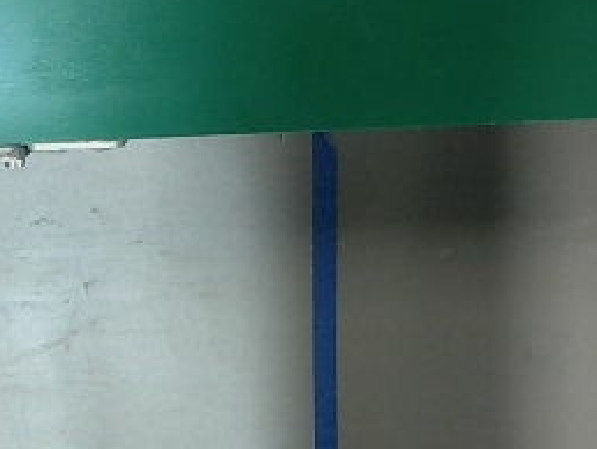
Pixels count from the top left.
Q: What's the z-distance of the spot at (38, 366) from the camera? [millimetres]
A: 470 mm.
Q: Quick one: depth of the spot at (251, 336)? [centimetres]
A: 47.1 cm.
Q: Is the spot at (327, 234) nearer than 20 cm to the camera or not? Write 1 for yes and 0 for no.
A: 0
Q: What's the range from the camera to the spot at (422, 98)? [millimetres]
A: 377 mm.
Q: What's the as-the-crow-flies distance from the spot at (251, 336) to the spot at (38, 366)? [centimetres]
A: 9.4 cm.
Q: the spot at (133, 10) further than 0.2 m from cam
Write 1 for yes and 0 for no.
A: 1
